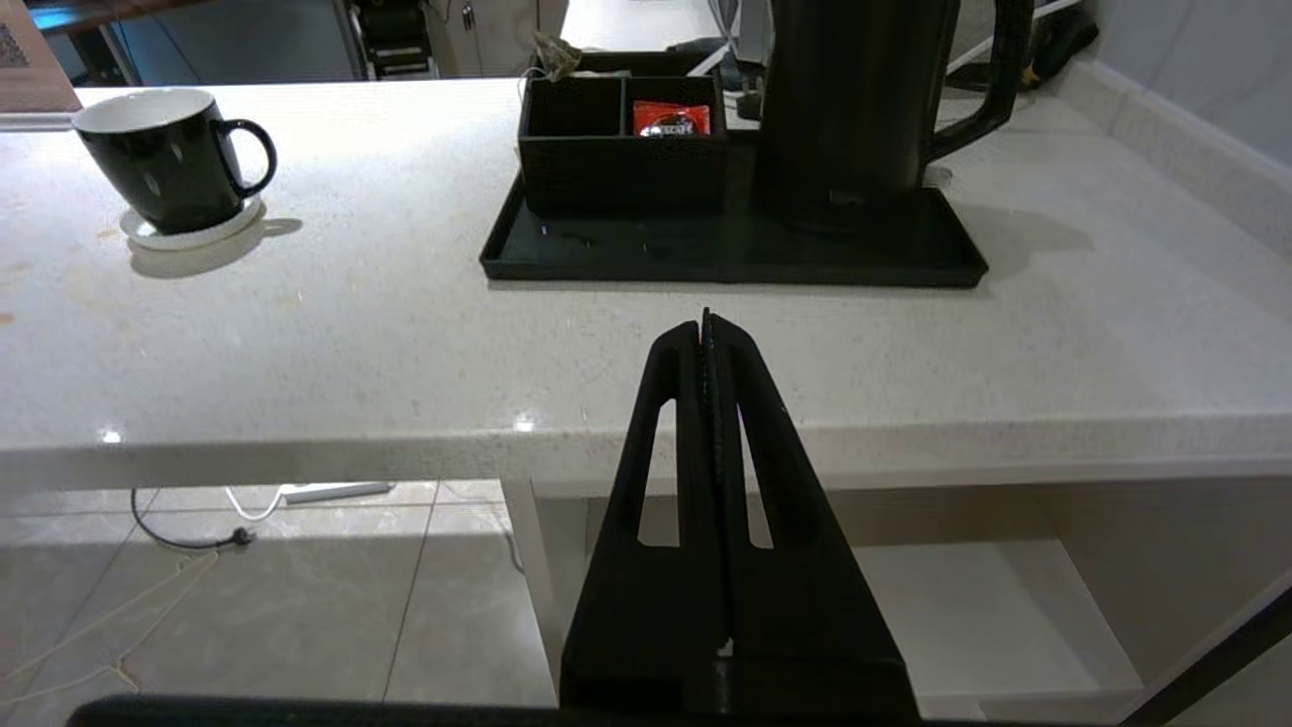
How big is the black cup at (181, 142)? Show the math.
Real size ~ 9.4 cm
Opposite edges: (121, 196), (219, 110)
Apparent size = sqrt((219 - 121)**2 + (196 - 110)**2) = 130 px
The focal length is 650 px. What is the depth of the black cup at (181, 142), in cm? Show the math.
Depth = focal length * real size / apparent size = 650 * 9.4 / 130 = 47.0 cm
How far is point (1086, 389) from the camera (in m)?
0.380
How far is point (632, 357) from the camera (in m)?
0.397
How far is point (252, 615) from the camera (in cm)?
117.6
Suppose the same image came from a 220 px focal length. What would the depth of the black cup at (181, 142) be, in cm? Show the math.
Depth = focal length * real size / apparent size = 220 * 9.4 / 130 = 15.9 cm
